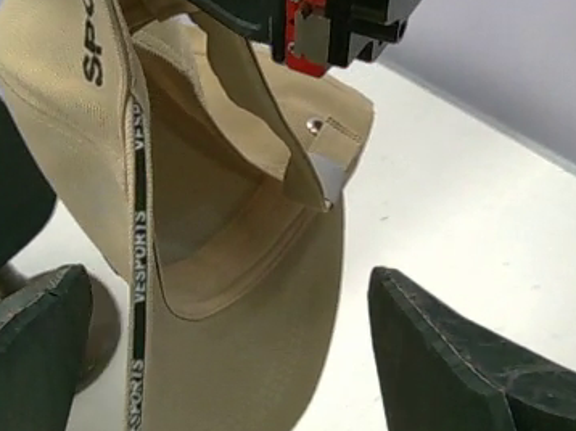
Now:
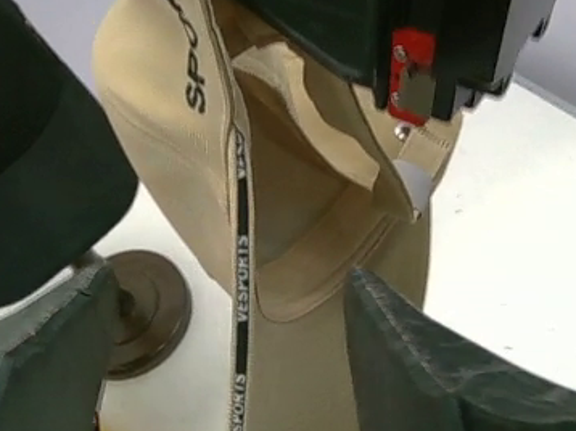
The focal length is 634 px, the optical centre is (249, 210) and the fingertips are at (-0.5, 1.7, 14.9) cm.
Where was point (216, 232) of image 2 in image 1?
[115, 213]
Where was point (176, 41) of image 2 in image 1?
[73, 10]
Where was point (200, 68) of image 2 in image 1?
[96, 37]
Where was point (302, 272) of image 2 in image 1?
[213, 271]
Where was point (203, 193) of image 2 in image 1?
[102, 173]
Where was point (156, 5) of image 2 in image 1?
out of view
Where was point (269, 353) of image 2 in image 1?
[175, 348]
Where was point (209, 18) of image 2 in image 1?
out of view
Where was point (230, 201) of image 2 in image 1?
[128, 176]
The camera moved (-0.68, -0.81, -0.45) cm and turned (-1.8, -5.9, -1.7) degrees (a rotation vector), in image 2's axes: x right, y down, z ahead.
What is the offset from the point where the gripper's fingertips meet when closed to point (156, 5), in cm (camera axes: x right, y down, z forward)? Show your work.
Match in image 1: out of view, so can't triangulate
Depth ≈ 17.8 cm
Right of the camera = (x - centre x) · depth / focal length = (156 - 249) · 17.8 / 634 = -2.6 cm
Down from the camera = (y - centre y) · depth / focal length = (5 - 210) · 17.8 / 634 = -5.8 cm
Offset = (right, down, depth) - fingertips = (-2.6, -5.8, 17.8) - (-0.5, 1.7, 14.9) = (-2.1, -7.5, 2.9) cm
Between the fingers? no
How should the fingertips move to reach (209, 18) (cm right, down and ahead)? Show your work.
Match in image 1: out of view, so can't triangulate
Depth ≈ 14.5 cm
Right of the camera = (x - centre x) · depth / focal length = (209 - 249) · 14.5 / 634 = -0.9 cm
Down from the camera = (y - centre y) · depth / focal length = (18 - 210) · 14.5 / 634 = -4.4 cm
Offset = (right, down, depth) - fingertips = (-0.9, -4.4, 14.5) - (-0.5, 1.7, 14.9) = (-0.4, -6.1, -0.4) cm
Between the fingers? no
